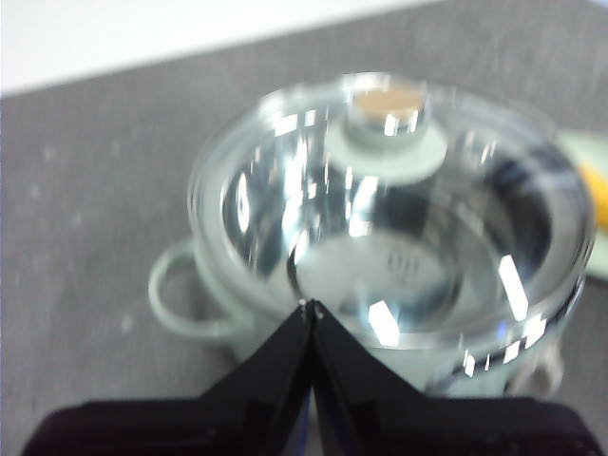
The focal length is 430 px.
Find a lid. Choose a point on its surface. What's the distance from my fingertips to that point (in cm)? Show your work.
Where the fingertips would meet: pixel (310, 315), depth ≈ 13.3 cm
Lid: pixel (290, 199), depth ≈ 36.4 cm
Ahead = object depth − fingertip depth = 36.4 − 13.3 = 23.1 cm
Right of the fingertips ≈ -1.8 cm
Down from the fingertips ≈ -5.1 cm
Distance = √(ahead² + right² + down²) = √(23.1² + (-1.8)² + (-5.1)²) = 23.7 cm
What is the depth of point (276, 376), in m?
0.087
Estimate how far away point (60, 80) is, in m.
0.655
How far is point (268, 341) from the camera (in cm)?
10.2
